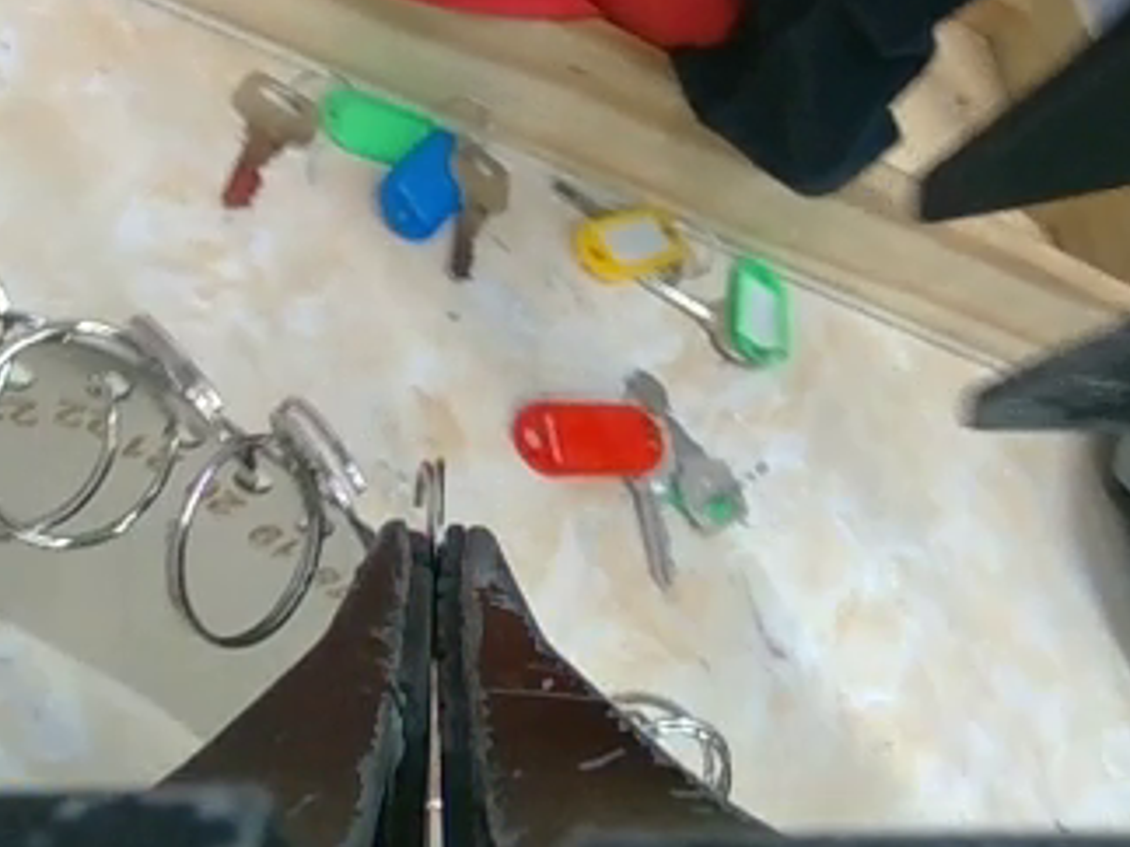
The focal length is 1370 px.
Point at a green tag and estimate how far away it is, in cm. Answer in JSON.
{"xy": [365, 124], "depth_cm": 39.9}
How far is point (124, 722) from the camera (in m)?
0.276
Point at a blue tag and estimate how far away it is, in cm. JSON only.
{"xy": [421, 194], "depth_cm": 39.3}
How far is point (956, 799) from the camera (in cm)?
40.0
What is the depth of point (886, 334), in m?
0.504
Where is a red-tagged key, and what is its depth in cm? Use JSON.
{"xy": [568, 439], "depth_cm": 38.0}
